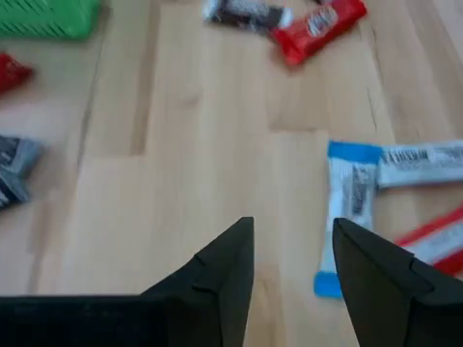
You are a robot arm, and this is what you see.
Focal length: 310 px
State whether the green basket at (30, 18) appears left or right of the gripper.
Left, that's it.
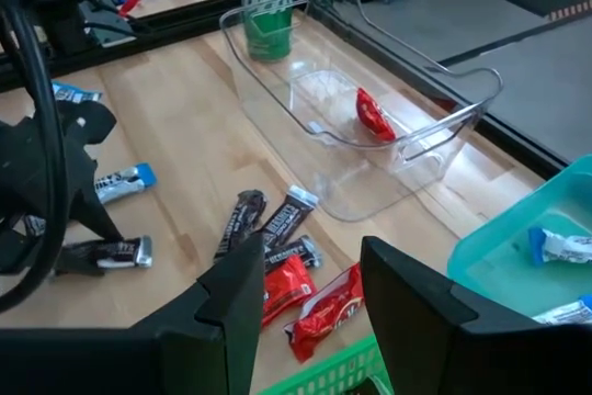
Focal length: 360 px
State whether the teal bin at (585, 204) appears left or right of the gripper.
Right, that's it.
